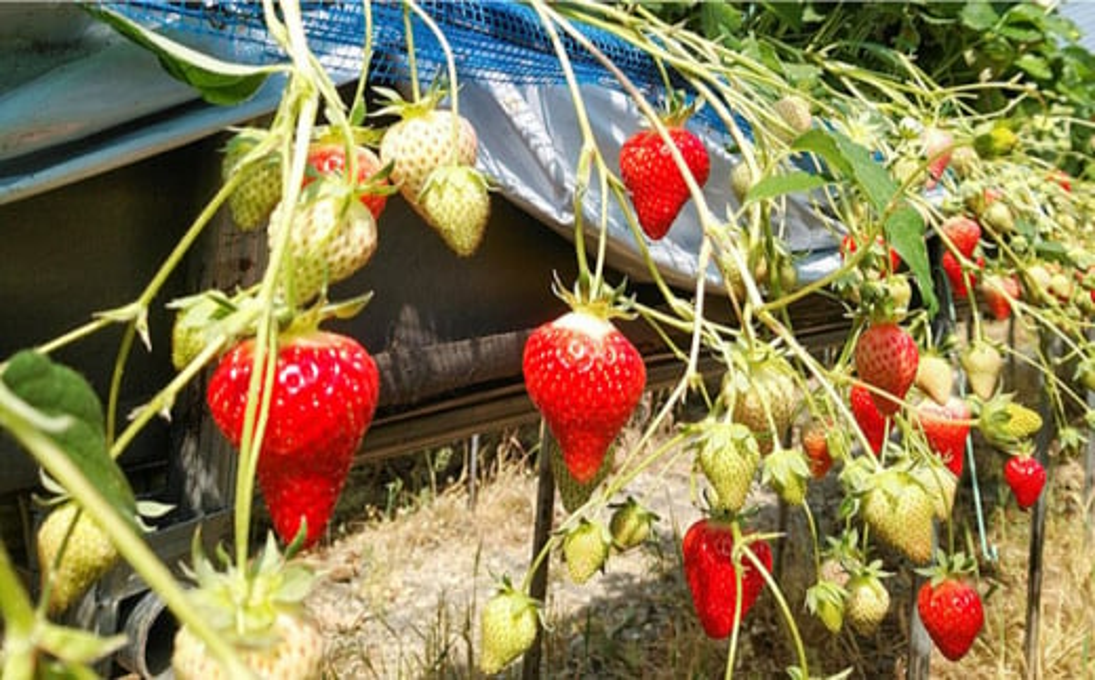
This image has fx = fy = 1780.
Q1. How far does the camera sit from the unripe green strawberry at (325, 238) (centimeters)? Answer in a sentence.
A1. The unripe green strawberry at (325, 238) has a depth from the camera of 44.9 centimeters.

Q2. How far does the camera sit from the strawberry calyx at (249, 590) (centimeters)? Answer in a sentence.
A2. The strawberry calyx at (249, 590) has a depth from the camera of 39.3 centimeters.

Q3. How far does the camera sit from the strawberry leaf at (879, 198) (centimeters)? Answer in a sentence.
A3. The strawberry leaf at (879, 198) has a depth from the camera of 56.9 centimeters.

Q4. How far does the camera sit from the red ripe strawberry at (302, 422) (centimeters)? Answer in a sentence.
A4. The red ripe strawberry at (302, 422) has a depth from the camera of 44.5 centimeters.

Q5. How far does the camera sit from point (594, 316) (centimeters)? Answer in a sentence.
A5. Point (594, 316) has a depth from the camera of 60.5 centimeters.

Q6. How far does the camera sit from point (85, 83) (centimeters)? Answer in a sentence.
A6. Point (85, 83) has a depth from the camera of 65.8 centimeters.

